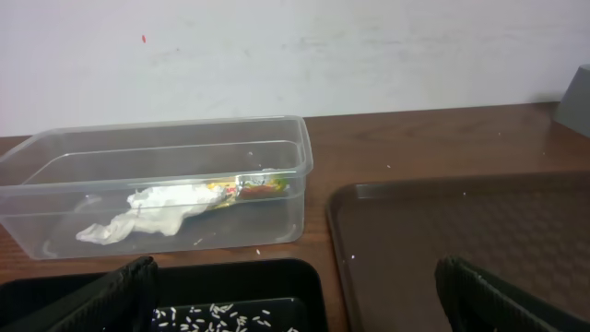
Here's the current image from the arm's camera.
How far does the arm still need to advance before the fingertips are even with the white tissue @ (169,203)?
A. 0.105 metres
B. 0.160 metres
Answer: B.
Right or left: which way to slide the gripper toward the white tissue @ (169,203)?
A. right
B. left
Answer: B.
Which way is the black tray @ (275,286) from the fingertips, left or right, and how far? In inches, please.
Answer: Left: 0.7 inches
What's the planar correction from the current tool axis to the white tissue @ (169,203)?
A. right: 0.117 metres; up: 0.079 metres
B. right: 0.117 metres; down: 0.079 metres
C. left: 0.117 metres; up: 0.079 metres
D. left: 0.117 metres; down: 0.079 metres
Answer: D.
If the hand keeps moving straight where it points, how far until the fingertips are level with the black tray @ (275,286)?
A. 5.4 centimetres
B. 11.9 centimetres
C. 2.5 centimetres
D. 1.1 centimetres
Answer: B.
